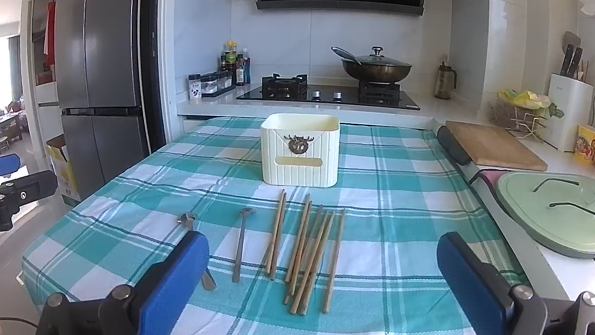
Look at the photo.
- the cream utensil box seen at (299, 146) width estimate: 6.1 inches
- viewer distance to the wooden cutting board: 24.0 inches
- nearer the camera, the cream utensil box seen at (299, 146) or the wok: the cream utensil box
